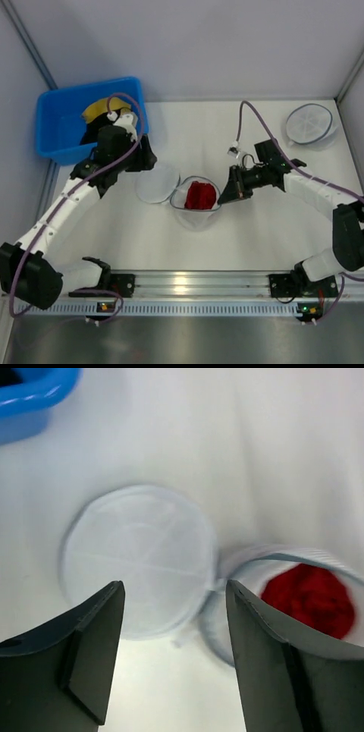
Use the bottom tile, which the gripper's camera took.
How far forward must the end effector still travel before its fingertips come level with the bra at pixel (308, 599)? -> Looks like 8.6 cm.
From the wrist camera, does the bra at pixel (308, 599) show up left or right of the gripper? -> Confirmed: right.
